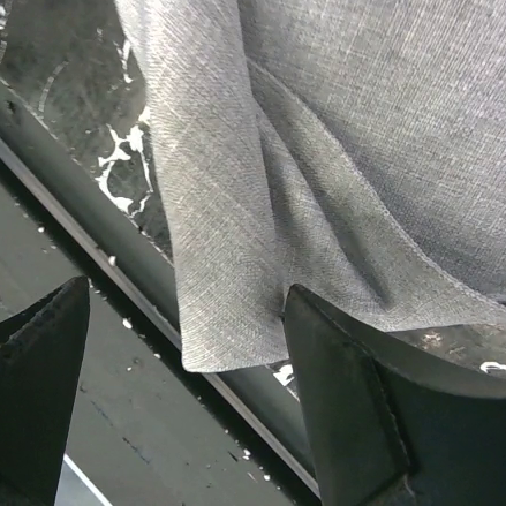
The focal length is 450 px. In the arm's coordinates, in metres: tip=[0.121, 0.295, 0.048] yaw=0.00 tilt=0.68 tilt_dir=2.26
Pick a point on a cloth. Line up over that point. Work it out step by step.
Cloth: pixel (349, 103)
Going straight down, the gripper lands at: (181, 293)
Error right in the image ≈ 0.041 m
Error up in the image ≈ 0.060 m
Image right, in the arm's axes = (cos(yaw), sin(yaw)) = (cos(0.00), sin(0.00)) = (1.000, 0.000)
Image up, in the arm's axes = (-sin(yaw), cos(yaw)) = (0.000, 1.000)
Move = error right · image right + error up · image up = 0.041 · (1.000, 0.000) + 0.060 · (0.000, 1.000) = (0.041, 0.060) m
Target = tip + move = (0.121, 0.295) + (0.041, 0.060) = (0.162, 0.355) m
Length of the move = √(0.041² + 0.060²) = 0.073 m
Already lined up (within 0.02 m)? 0.073 ≥ 0.02, so no
